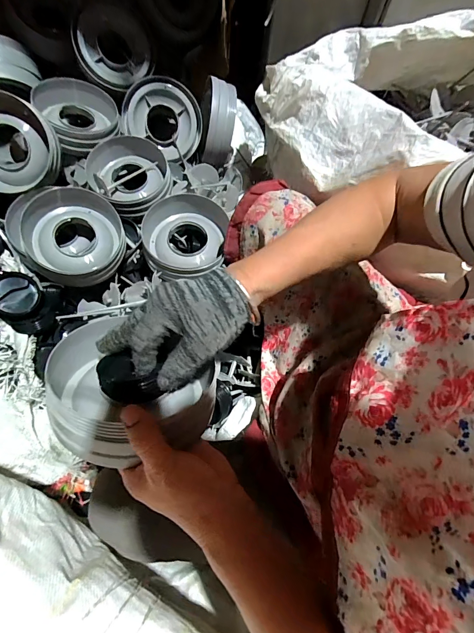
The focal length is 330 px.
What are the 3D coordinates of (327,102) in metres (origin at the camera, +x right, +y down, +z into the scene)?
(0.134, -0.316, 0.505)

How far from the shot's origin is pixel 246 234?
1.643 feet

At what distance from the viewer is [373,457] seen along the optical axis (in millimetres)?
242

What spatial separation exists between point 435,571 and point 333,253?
0.249 m

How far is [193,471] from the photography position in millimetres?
244

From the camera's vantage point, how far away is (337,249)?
1.064 ft

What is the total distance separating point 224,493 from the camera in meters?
0.242

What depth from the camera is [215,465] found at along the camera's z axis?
0.891ft

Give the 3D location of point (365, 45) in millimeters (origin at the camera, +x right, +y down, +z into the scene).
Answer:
(220, -463, 591)

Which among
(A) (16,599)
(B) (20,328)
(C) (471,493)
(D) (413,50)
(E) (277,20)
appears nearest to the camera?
(C) (471,493)

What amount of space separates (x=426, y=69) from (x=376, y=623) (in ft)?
2.683

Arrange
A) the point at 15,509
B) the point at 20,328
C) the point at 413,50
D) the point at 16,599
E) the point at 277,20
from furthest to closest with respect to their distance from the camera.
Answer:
the point at 277,20 > the point at 413,50 > the point at 20,328 > the point at 15,509 > the point at 16,599

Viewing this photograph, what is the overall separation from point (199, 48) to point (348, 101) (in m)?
0.440

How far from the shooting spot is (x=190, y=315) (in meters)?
0.271

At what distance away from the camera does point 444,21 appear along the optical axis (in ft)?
1.797

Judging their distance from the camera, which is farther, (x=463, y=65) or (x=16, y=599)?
(x=463, y=65)

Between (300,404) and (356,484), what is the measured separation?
0.210m

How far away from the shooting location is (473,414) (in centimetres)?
19.3

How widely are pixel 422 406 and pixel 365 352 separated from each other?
0.213ft

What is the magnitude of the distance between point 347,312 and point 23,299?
0.506 meters

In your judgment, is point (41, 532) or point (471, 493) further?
point (41, 532)

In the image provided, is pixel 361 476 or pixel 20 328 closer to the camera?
pixel 361 476

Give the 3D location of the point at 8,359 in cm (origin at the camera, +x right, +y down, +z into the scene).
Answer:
(-31.9, 6.1, 44.8)
